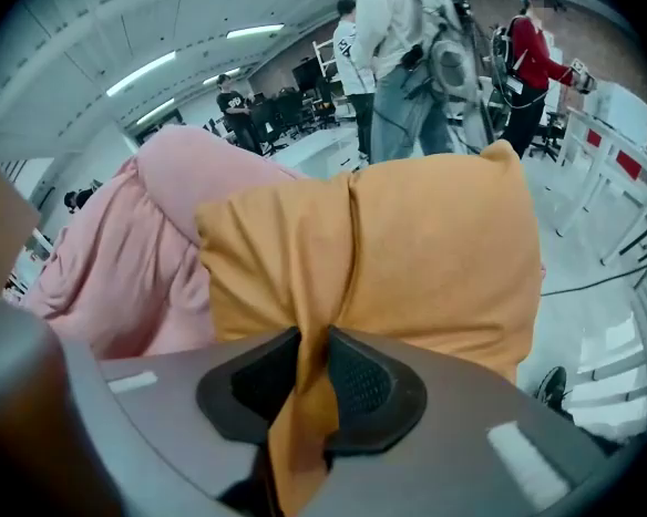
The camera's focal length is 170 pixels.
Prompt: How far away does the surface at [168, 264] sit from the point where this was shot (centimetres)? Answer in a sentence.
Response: The estimated depth of the surface at [168, 264] from the camera is 20.8 centimetres.

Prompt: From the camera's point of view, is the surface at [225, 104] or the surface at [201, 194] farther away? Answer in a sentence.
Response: Between the surface at [201, 194] and the surface at [225, 104], the object deeper in the scene is the surface at [225, 104].

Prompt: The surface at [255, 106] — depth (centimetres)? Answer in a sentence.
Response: The range from the camera to the surface at [255, 106] is 193.6 centimetres.

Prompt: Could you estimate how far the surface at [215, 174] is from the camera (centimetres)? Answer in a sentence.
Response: From the viewpoint of this photo, the surface at [215, 174] is 19.9 centimetres away.

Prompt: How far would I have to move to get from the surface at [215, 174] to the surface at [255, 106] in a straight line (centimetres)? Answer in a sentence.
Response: A string stretched from the surface at [215, 174] to the surface at [255, 106] would measure 300.5 centimetres.

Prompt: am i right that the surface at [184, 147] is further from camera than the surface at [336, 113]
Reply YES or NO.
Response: NO.

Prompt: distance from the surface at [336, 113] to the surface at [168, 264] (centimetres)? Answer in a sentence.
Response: The vector from the surface at [336, 113] to the surface at [168, 264] has a length of 459.0 centimetres.

